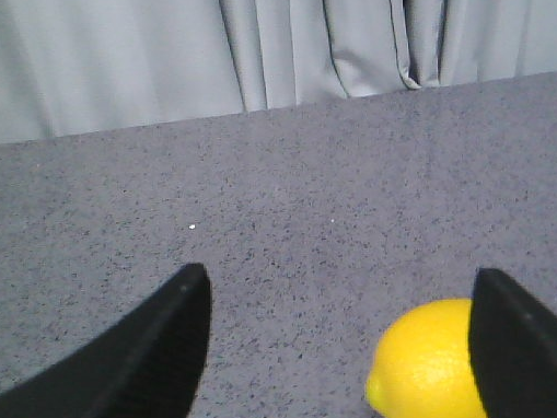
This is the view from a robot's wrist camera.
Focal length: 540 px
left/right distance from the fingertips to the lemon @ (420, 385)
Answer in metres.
0.038 meters to the right
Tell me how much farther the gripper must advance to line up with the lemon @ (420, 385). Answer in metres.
0.104 meters
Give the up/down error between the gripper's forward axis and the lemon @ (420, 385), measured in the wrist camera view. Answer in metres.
0.123 meters down
